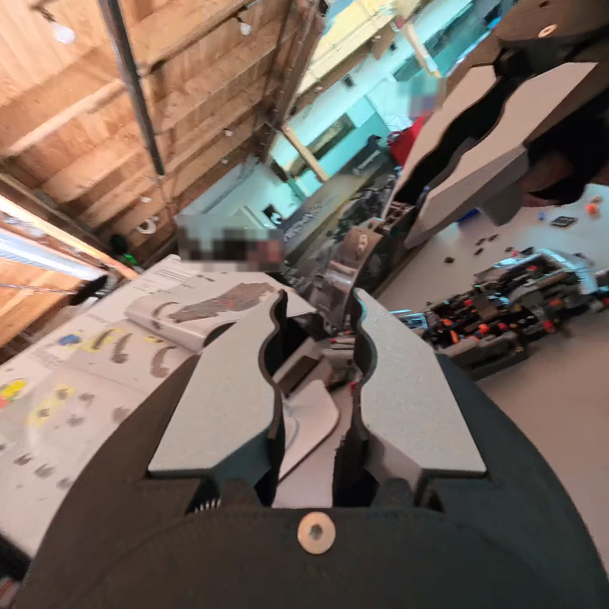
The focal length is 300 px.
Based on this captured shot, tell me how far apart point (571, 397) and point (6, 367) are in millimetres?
687

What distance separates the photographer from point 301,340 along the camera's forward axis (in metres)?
0.869

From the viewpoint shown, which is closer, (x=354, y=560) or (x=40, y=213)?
(x=354, y=560)

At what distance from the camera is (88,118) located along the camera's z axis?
3.713m

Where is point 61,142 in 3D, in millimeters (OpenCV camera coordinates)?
(-2712, -1803, 3695)

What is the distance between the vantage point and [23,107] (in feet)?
9.622

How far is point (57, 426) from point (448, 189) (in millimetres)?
466

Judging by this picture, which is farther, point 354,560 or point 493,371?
point 493,371

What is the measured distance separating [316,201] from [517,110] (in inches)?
21.60

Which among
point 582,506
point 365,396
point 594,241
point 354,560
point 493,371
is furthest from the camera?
point 594,241

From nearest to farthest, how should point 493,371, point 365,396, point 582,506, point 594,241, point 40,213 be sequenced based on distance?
point 365,396, point 582,506, point 493,371, point 594,241, point 40,213

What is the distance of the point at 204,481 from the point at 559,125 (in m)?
0.185

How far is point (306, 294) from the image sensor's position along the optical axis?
671 mm

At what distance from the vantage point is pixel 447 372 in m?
0.083

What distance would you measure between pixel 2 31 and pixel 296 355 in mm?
3474

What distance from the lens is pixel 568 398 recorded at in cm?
22.5

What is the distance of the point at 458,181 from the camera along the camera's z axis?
0.149 metres

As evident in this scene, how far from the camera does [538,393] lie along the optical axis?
0.246 m

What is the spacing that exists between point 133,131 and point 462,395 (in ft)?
17.506

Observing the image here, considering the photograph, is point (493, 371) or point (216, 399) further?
point (493, 371)

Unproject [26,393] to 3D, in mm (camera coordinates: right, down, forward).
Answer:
(-358, 117, 405)

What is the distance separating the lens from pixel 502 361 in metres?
0.285

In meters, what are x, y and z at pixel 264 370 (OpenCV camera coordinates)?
(-0.011, 0.019, 0.087)
